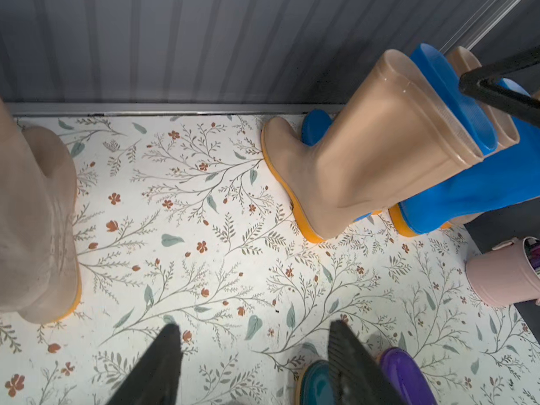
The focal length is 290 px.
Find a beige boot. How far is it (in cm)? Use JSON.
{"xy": [396, 144], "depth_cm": 35.8}
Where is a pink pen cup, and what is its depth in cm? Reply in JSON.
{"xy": [503, 277], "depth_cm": 52.9}
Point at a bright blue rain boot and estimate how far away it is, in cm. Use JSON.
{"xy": [535, 167], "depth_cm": 39.9}
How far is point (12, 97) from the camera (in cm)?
45.5
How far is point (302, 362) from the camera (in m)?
0.399
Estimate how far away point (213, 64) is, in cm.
53.1
